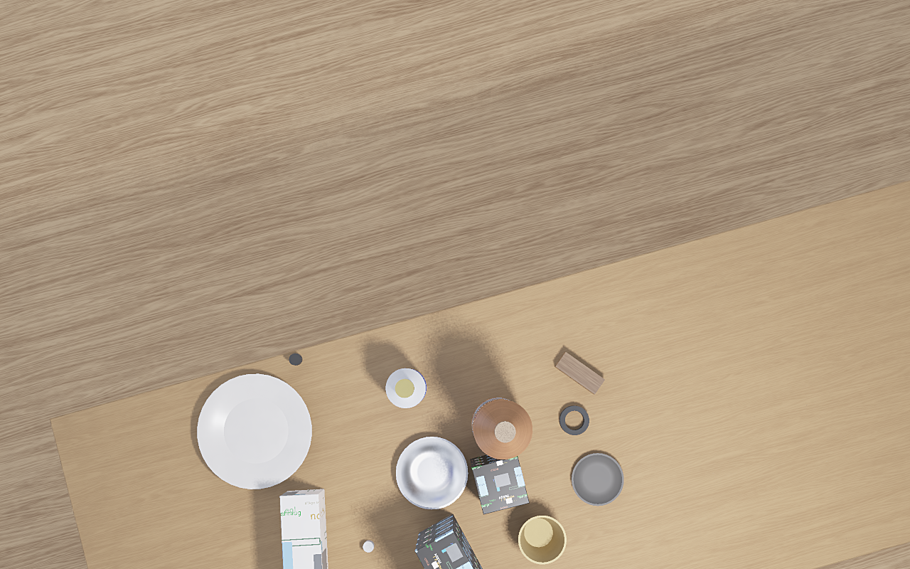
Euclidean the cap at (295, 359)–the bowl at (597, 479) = 0.54 m
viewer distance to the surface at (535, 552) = 2.07 m
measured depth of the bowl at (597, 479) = 2.12 m
